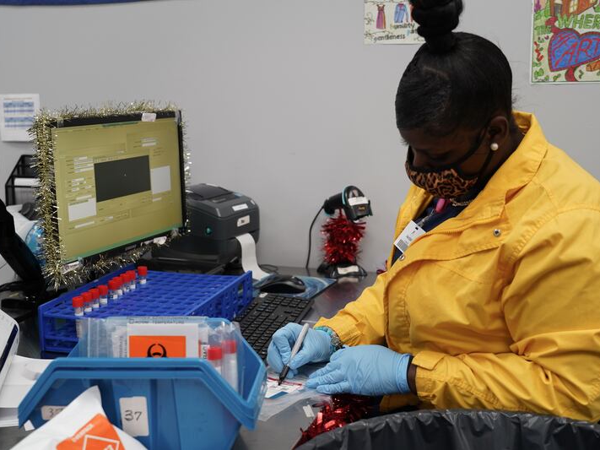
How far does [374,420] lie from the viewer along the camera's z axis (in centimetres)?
89

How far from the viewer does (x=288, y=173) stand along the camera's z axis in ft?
7.23

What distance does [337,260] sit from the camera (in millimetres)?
2074

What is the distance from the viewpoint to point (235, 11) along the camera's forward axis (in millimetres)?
2155

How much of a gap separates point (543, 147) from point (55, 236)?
1058mm

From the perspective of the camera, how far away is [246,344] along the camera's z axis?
96cm

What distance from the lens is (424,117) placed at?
3.46 feet

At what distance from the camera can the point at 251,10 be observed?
214cm

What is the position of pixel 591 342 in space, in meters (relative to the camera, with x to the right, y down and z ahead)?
(0.45, 0.18, 0.96)

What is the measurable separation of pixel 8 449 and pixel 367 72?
5.09 ft

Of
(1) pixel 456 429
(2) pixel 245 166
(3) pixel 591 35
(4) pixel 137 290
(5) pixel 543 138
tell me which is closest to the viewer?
(1) pixel 456 429

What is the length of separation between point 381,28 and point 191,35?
688mm

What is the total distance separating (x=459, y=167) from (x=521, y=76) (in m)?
1.00

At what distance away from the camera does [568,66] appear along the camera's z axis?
1.91 m

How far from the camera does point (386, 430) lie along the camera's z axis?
34.9 inches

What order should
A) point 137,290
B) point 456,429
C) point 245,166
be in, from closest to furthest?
point 456,429 → point 137,290 → point 245,166

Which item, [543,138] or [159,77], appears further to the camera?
[159,77]

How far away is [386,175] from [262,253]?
1.80 feet

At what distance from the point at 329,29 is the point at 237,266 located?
2.79 feet

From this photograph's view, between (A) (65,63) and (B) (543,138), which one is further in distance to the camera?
(A) (65,63)

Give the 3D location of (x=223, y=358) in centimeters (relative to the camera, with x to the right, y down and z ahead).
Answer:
(-11, 19, 90)

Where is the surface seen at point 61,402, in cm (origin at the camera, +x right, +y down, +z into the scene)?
(-33, 24, 85)

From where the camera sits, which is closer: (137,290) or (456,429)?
(456,429)
